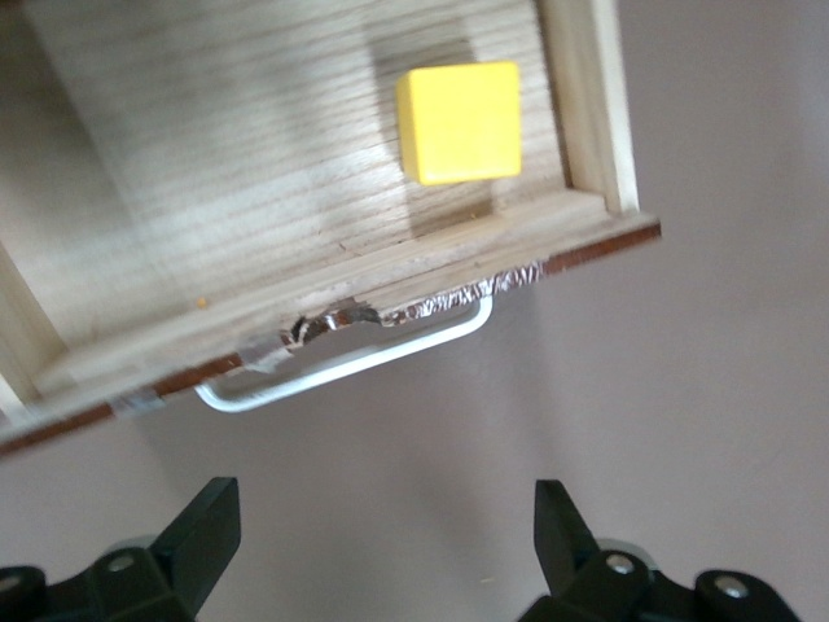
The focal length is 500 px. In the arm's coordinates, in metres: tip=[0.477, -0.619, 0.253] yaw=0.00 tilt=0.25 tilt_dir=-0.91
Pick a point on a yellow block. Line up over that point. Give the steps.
Yellow block: at (459, 110)
Where the gripper would land: (365, 368)
Offset right in the picture: about 0.045 m
Offset up in the picture: about 0.130 m
Picture right, in the arm's axes = (cos(yaw), sin(yaw)) = (cos(0.00), sin(0.00)) = (1.000, 0.000)
Picture up, in the arm's axes = (-sin(yaw), cos(yaw)) = (0.000, 1.000)
Move = offset right * picture right + offset up * picture up = 0.045 * (1.000, 0.000) + 0.130 * (0.000, 1.000) = (0.045, 0.130) m
New position = tip + move = (0.477, -0.619) + (0.045, 0.130) = (0.522, -0.489) m
Distance to move = sqrt(0.045^2 + 0.130^2) = 0.138 m
Lined up to begin with (within 0.02 m)? 0.138 >= 0.02, so no
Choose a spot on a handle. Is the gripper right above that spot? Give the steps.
Handle: at (317, 375)
Where the gripper would land: (365, 368)
Offset right in the picture: about -0.027 m
Offset up in the picture: about -0.002 m
Picture right, in the arm's axes = (cos(yaw), sin(yaw)) = (cos(0.00), sin(0.00)) = (1.000, 0.000)
Picture up, in the arm's axes = (-sin(yaw), cos(yaw)) = (0.000, 1.000)
Move = offset right * picture right + offset up * picture up = -0.027 * (1.000, 0.000) + (-0.002) * (0.000, 1.000) = (-0.027, -0.002) m
New position = tip + move = (0.477, -0.619) + (-0.027, -0.002) = (0.450, -0.621) m
Distance to move = sqrt((-0.027)^2 + (-0.002)^2) = 0.027 m
Lined up (within 0.02 m)? 0.027 >= 0.02, so no
